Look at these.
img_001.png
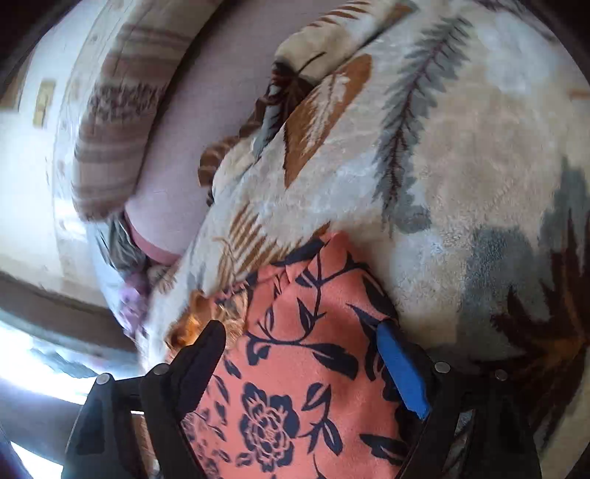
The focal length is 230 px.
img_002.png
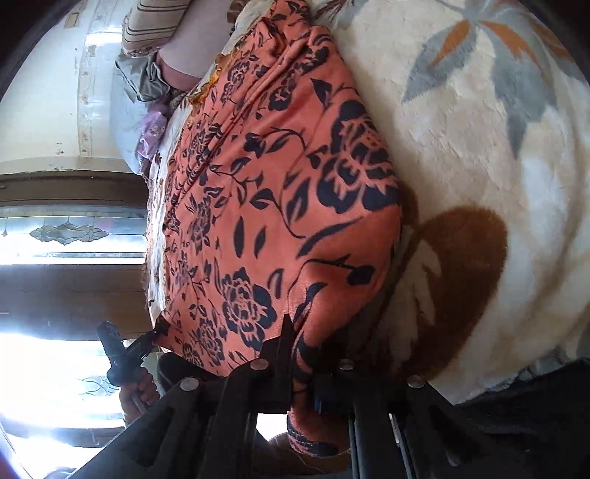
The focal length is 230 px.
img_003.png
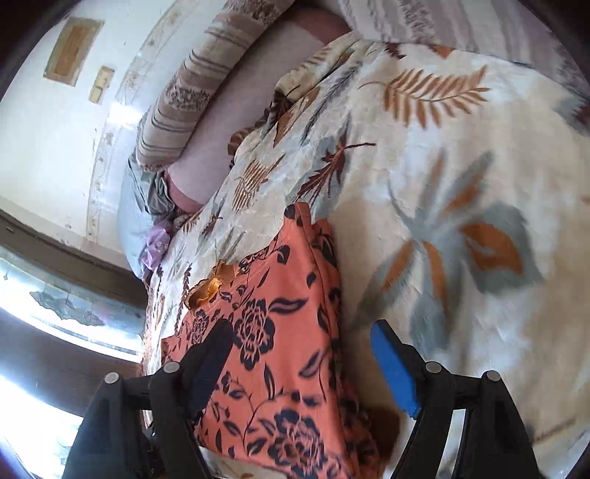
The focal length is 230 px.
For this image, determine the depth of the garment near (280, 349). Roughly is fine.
About 18 centimeters.
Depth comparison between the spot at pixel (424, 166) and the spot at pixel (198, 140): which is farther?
The spot at pixel (198, 140).
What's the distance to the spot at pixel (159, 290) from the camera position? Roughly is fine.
About 78 centimeters.
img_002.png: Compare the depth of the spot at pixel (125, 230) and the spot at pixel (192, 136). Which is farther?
The spot at pixel (125, 230).
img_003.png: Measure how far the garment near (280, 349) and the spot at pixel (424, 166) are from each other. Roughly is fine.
About 20 centimeters.
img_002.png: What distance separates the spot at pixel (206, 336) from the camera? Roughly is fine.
About 24 centimeters.
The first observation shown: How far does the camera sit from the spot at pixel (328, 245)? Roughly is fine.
About 12 centimeters.
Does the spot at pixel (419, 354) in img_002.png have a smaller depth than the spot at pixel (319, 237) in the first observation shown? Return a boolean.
True
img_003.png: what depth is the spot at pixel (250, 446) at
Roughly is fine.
About 16 centimeters.
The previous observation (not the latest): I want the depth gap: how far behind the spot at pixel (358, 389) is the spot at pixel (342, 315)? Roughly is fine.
About 2 centimeters.
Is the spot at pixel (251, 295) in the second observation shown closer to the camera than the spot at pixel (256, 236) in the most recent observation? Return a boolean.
True
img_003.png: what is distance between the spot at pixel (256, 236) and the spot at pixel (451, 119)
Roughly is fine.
About 30 centimeters.
